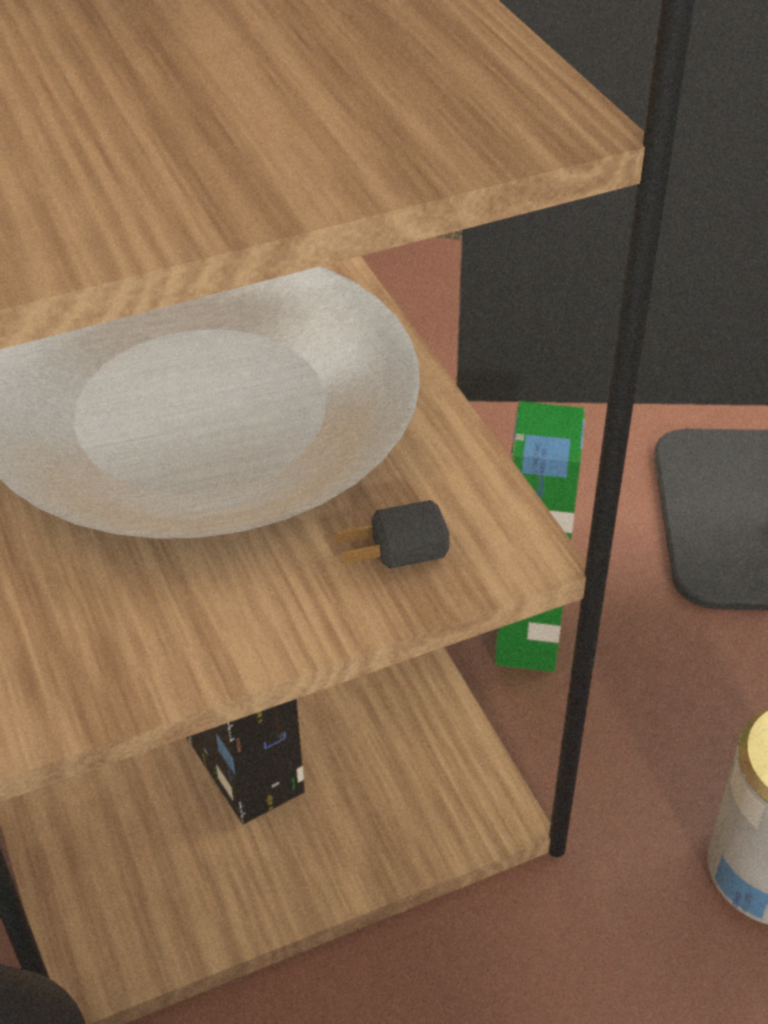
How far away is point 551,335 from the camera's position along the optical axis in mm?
863

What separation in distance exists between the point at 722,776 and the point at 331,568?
12.67 inches

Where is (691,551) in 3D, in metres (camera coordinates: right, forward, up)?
(0.206, 0.941, -0.026)

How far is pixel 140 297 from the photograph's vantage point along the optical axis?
1.416 feet

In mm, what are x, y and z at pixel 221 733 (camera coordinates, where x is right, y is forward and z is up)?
(-86, 743, -117)

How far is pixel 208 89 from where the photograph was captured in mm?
506

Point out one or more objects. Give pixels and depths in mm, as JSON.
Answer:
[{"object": "plate", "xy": [208, 408], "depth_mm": 706}]

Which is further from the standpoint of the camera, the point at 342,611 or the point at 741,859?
the point at 741,859

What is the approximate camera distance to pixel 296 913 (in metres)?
0.751

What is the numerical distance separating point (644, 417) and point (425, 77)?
1.893ft

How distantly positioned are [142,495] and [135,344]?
11.8 cm

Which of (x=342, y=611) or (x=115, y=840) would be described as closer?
(x=342, y=611)

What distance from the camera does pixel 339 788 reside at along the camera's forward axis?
2.645 ft

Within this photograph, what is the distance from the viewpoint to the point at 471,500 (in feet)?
2.177

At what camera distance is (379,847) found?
779 millimetres

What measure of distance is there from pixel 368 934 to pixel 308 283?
352 mm

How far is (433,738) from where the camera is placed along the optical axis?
2.724 ft

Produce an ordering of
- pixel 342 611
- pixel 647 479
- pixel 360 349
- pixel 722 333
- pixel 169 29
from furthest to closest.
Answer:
pixel 647 479 → pixel 722 333 → pixel 360 349 → pixel 342 611 → pixel 169 29
